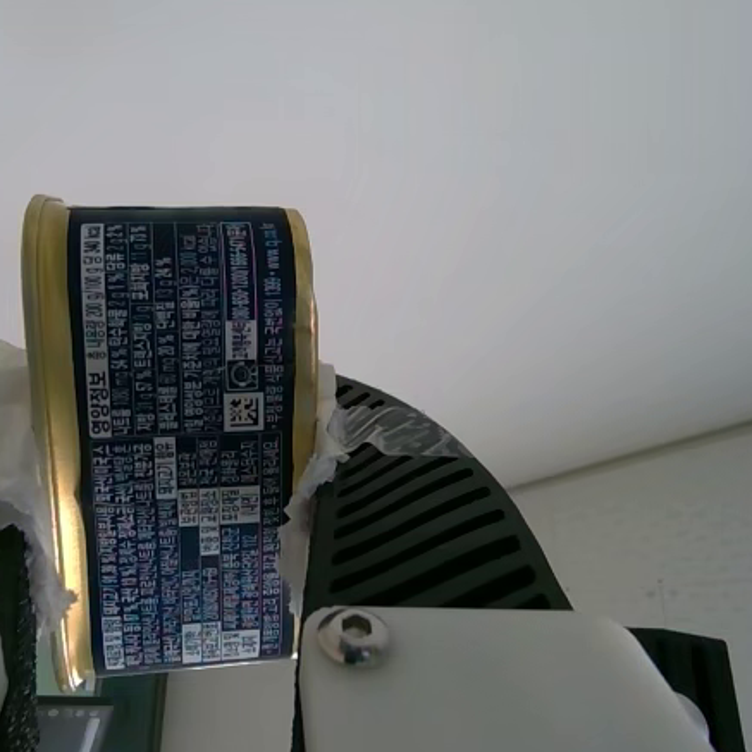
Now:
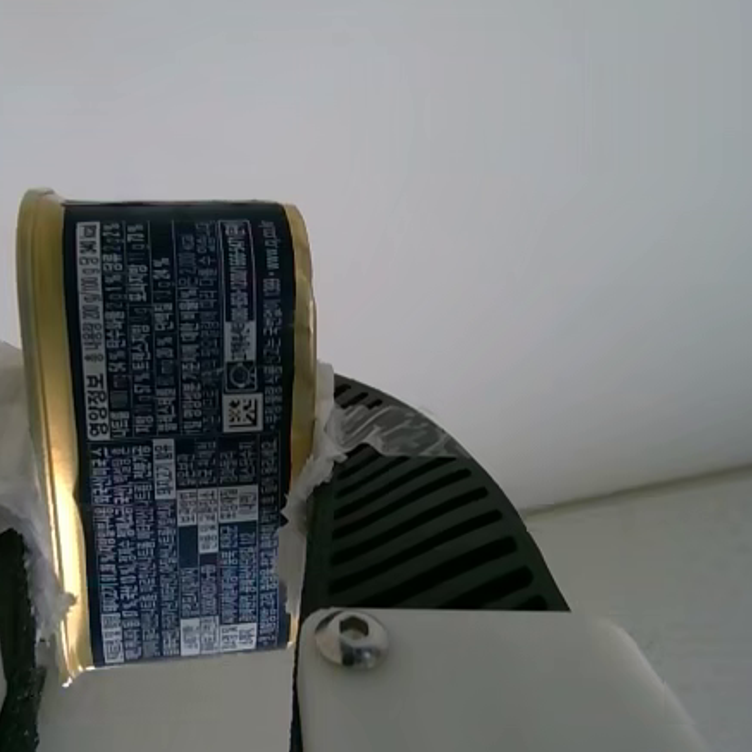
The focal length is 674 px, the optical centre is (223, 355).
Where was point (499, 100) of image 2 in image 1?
[595, 30]
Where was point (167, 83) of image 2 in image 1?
[240, 66]
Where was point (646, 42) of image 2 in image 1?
out of view
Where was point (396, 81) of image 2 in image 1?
[479, 28]
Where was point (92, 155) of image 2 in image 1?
[172, 149]
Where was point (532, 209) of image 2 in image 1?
[640, 140]
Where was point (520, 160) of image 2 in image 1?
[623, 91]
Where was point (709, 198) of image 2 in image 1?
out of view
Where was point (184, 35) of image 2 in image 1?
[253, 15]
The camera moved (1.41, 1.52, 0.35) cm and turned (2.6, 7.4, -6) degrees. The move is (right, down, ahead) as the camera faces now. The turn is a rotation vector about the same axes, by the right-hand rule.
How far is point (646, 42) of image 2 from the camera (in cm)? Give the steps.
Match in image 1: out of view, so can't triangulate
Depth by eye ≈ 59.8 cm
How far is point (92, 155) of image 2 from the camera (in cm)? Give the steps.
Match in image 1: (172, 149)
Lens distortion: small
Without the rotation = (172, 149) rotated by (-2.6, -7.4, 6) degrees = (105, 170)
Shift in y = 170 − 155 = 15 px
Pixels from centre = 170 − 355 = -185 px
Depth = (focal length × move down − pixels from centre × move ahead) ÷ shift = (674 × 1.52 − (-185) × 0.35) ÷ 15 = (1024.48 − (-64.75)) ÷ 15 = 1089.23 ÷ 15 = 72.6 cm
